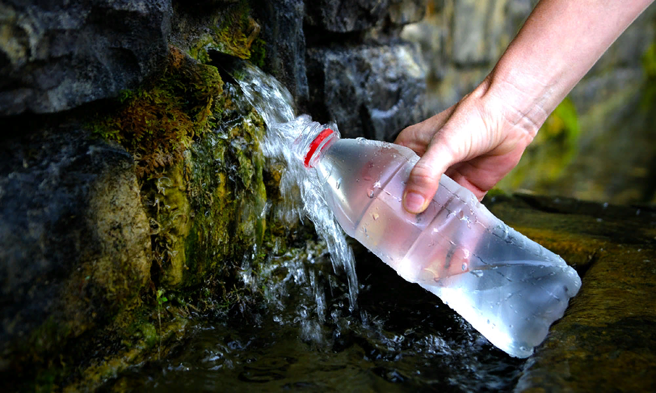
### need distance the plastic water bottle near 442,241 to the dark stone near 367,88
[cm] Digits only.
20.7

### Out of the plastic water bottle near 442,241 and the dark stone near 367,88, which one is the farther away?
dark stone

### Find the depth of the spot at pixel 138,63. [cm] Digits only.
44.6

